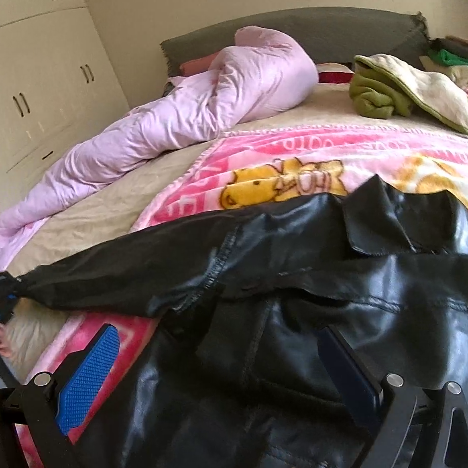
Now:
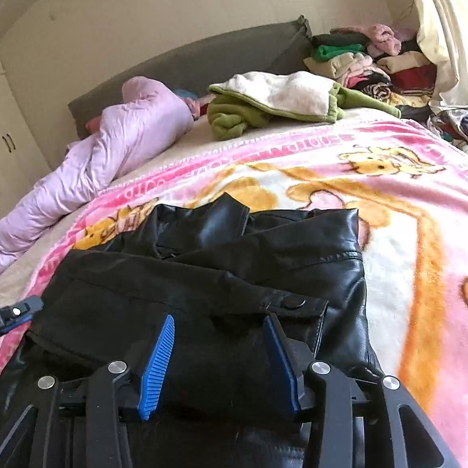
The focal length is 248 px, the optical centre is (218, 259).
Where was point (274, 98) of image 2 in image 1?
[424, 93]
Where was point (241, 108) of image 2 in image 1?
[392, 91]
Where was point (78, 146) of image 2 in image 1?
[191, 79]
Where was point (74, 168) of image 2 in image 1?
[191, 100]
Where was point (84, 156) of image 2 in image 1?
[204, 90]
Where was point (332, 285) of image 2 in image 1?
out of view
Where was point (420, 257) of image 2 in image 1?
out of view
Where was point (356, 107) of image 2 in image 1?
out of view
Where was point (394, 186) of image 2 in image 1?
out of view
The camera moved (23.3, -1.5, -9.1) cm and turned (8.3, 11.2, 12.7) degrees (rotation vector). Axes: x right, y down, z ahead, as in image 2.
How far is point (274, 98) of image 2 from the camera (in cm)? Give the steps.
Same point in image 1: (424, 93)
Lens distortion: too large to triangulate
Depth ≈ 71.5 cm
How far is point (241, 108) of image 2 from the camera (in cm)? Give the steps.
Same point in image 1: (392, 91)
Lens distortion: too large to triangulate
Depth ≈ 73.7 cm
